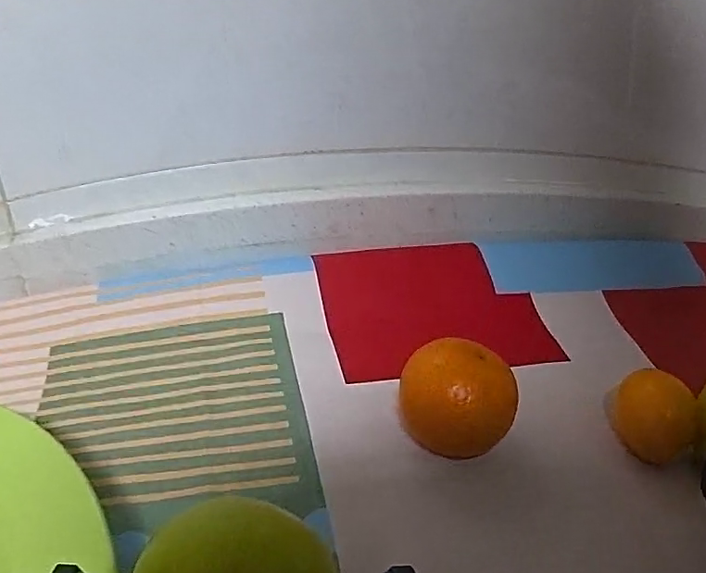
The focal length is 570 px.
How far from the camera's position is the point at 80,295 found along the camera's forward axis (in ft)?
0.84

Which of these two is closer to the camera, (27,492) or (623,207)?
(27,492)

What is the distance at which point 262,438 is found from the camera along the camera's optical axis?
0.19 metres

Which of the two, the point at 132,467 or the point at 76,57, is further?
the point at 76,57

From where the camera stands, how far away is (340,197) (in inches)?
11.08

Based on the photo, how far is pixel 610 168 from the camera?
1.056 ft

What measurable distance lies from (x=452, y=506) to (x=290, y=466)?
56 millimetres

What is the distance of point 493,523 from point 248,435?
0.09 meters

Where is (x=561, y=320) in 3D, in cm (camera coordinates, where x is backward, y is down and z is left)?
(-26.9, 1.2, -10.3)

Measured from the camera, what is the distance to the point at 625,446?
0.656ft

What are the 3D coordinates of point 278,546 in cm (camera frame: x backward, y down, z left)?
(-11.0, 5.4, 1.5)

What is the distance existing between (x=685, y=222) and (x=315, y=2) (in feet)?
0.86

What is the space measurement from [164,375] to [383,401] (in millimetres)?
88

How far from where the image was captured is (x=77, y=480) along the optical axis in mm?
147

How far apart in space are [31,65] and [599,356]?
0.29m

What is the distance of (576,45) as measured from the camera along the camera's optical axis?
0.923ft

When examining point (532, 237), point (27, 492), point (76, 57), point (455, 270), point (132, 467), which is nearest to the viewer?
point (27, 492)

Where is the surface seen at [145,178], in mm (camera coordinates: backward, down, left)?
(-266, -57, 98)

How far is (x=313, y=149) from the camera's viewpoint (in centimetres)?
28.2

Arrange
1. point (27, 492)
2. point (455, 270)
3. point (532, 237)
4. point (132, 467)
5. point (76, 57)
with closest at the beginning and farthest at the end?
1. point (27, 492)
2. point (132, 467)
3. point (76, 57)
4. point (455, 270)
5. point (532, 237)

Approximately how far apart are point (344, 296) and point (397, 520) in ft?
0.39

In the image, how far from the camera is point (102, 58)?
0.23 metres
